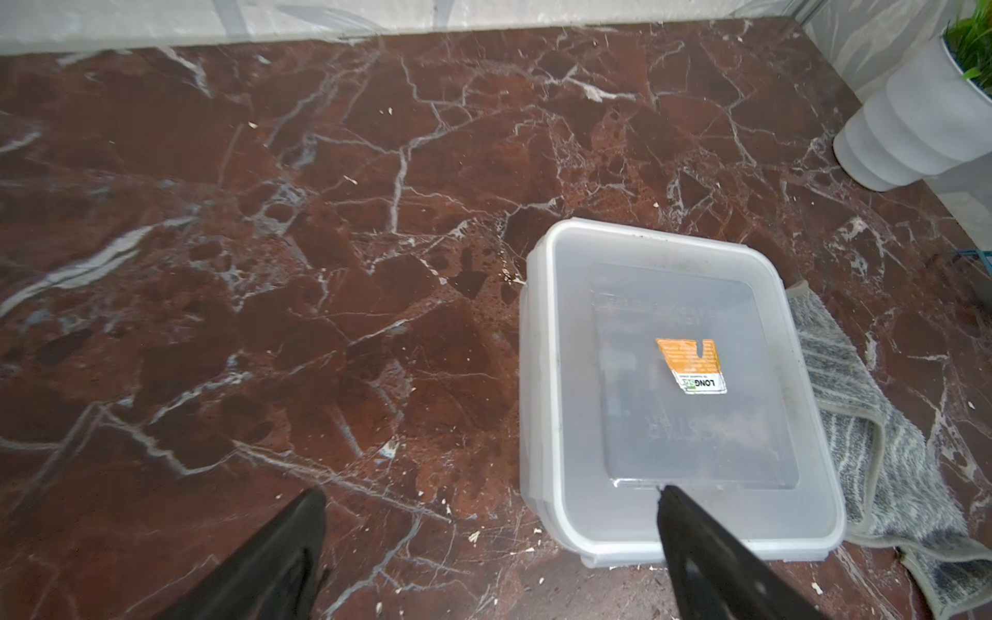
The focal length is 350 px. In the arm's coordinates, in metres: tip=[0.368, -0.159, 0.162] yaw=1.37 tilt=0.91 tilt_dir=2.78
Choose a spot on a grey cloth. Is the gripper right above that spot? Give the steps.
Grey cloth: at (904, 513)
Spot straight below the gripper: (448, 489)
Error right in the picture ≈ 0.355 m
Error up in the picture ≈ -0.021 m
Picture right, in the arm's axes = (cos(yaw), sin(yaw)) = (cos(1.37), sin(1.37)) = (0.199, 0.980)
Picture up, in the arm's axes = (-sin(yaw), cos(yaw)) = (-0.980, 0.199)
Move = error right * picture right + error up * picture up = 0.355 * (0.199, 0.980) + (-0.021) * (-0.980, 0.199) = (0.091, 0.344) m
New position = tip + move = (0.368, -0.159) + (0.091, 0.344) = (0.459, 0.185) m
Distance to move = sqrt(0.091^2 + 0.344^2) = 0.356 m
Lined up (within 0.02 m)? 0.356 >= 0.02, so no
